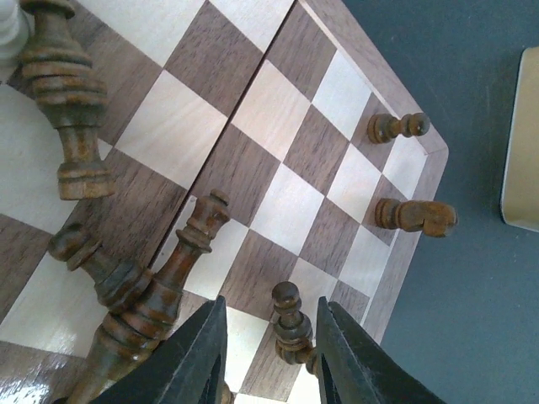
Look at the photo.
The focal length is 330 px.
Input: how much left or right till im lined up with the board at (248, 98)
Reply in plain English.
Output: Estimate: 0.010 metres to the left.
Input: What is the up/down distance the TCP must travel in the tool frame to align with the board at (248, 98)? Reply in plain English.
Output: Estimate: 0.053 metres up.
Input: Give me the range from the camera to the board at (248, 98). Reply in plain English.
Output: It's 0.126 metres away.
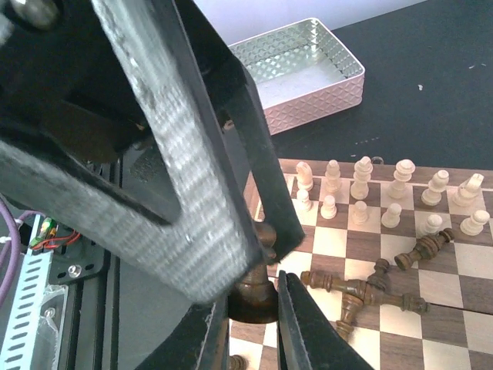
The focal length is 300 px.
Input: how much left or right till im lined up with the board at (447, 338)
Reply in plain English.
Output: Estimate: 0.153 metres to the right.
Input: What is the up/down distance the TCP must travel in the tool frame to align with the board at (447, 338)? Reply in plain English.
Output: Estimate: 0.135 metres down.
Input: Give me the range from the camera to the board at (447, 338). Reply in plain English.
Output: It's 0.230 metres away.
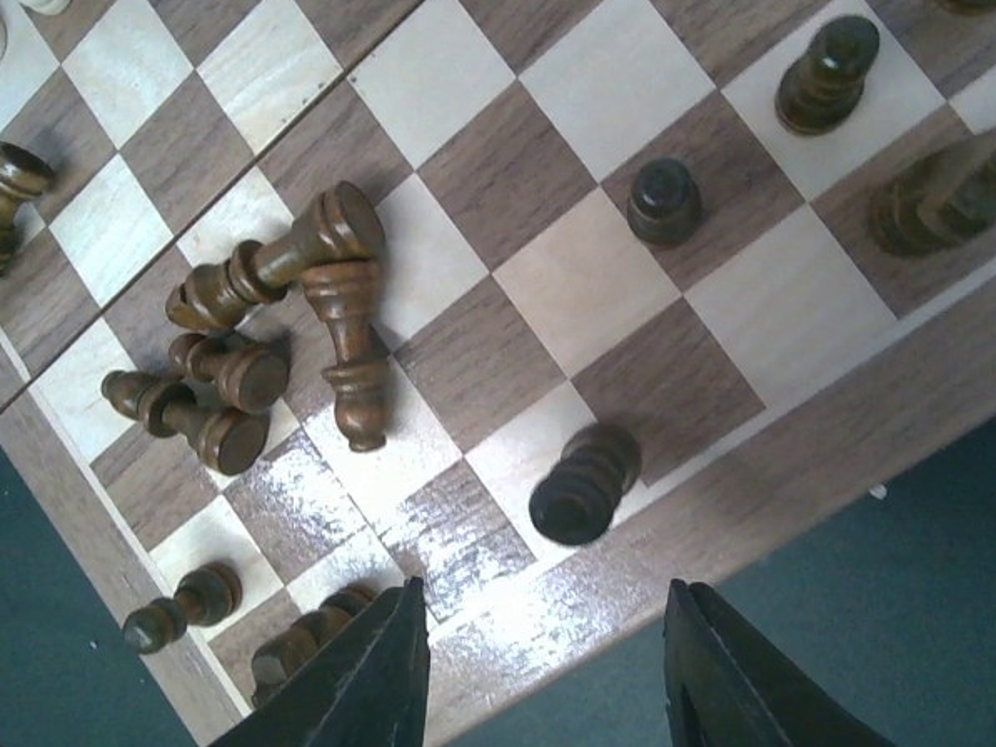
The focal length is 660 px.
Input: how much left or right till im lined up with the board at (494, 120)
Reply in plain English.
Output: Estimate: 0.012 metres to the left.
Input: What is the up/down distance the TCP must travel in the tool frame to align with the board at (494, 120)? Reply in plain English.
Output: Estimate: 0.062 metres up.
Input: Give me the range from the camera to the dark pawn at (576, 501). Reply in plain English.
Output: It's 0.101 metres away.
